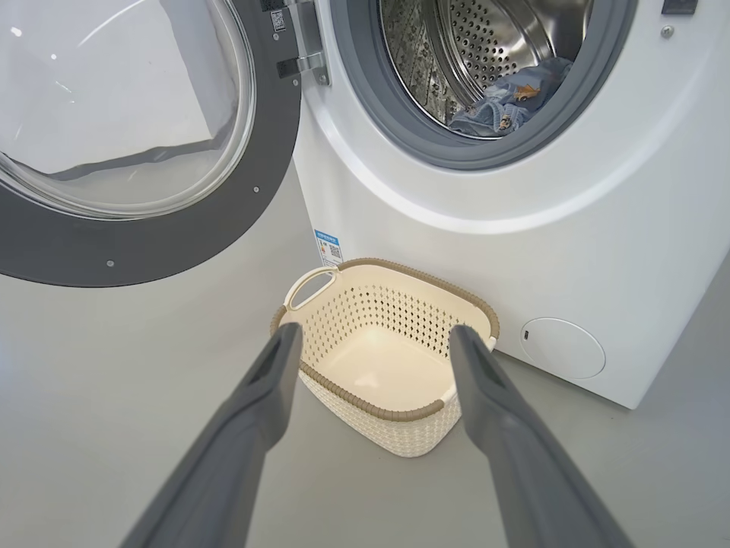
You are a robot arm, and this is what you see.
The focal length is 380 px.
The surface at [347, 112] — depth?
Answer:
Approx. 480mm
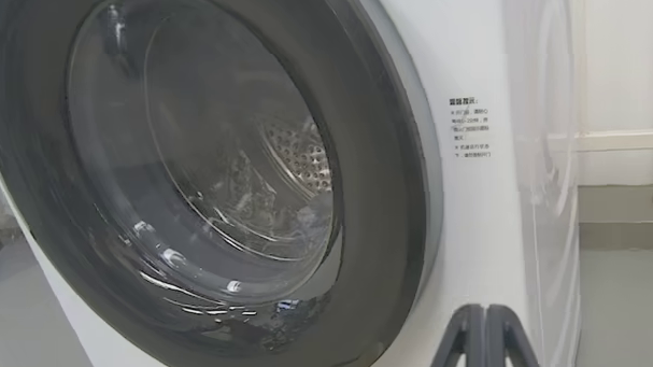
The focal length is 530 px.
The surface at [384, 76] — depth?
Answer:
Approx. 346mm
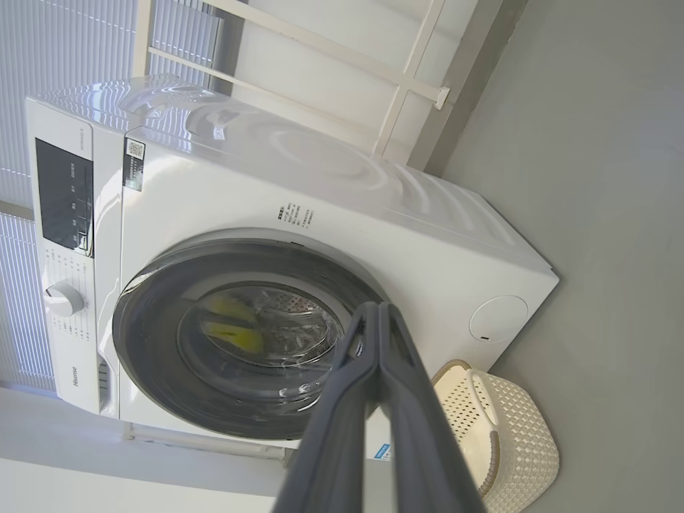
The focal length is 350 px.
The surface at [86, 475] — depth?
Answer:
Approx. 1442mm
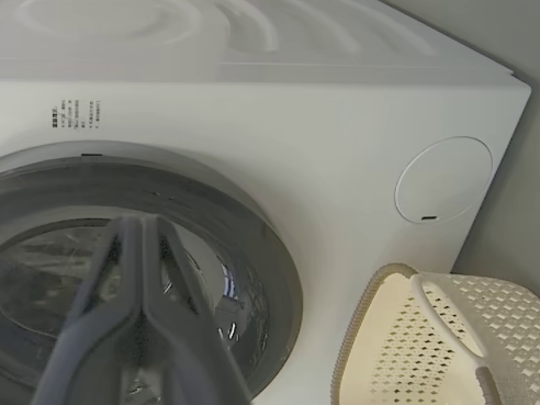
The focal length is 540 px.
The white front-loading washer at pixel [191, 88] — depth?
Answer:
Approx. 453mm
